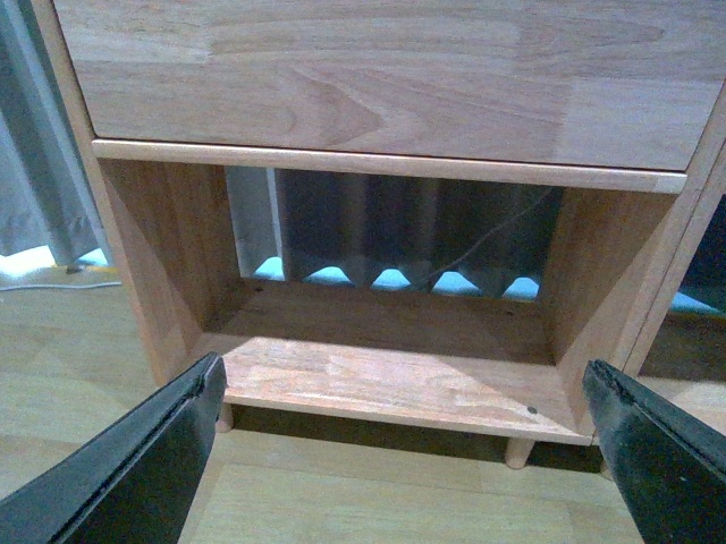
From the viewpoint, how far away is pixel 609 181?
39.4cm

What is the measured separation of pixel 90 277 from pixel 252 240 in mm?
491

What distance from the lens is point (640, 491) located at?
3.31 inches

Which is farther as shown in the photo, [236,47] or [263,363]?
[263,363]

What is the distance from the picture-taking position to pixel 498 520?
609 millimetres

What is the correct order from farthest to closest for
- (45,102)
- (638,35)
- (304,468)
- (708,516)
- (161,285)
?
(45,102), (304,468), (161,285), (638,35), (708,516)

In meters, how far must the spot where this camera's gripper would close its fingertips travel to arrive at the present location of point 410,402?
0.530

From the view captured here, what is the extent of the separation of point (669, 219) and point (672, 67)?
0.128 meters

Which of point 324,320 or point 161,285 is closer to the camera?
point 161,285

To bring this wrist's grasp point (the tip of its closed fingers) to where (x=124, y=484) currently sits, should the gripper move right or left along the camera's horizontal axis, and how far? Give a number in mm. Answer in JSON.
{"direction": "left", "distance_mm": 44}

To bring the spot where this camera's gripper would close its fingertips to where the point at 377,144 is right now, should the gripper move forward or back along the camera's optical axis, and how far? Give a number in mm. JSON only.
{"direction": "forward", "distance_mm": 302}

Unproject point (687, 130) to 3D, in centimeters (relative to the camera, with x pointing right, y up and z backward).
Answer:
(26.5, 12.0, -36.6)

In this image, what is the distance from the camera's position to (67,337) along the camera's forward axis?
3.036 ft

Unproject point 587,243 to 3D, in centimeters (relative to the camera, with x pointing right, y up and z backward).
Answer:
(28.0, 4.3, -56.3)

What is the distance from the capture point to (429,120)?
38.5 cm

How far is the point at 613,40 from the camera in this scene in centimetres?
34.7

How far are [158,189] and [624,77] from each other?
0.491m

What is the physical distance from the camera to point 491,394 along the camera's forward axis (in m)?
0.622

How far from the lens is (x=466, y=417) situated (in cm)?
58.8

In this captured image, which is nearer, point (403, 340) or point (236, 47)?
point (236, 47)

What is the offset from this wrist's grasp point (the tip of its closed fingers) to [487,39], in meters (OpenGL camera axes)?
(0.089, 0.208, -0.250)

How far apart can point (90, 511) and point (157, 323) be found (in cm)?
56.6

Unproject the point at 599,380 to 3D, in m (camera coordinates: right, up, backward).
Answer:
(0.051, -0.022, -0.097)

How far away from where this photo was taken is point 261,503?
0.625 meters

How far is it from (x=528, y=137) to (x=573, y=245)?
28.6 cm

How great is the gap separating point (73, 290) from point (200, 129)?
85.4 cm

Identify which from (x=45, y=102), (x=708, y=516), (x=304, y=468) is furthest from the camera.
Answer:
(x=45, y=102)
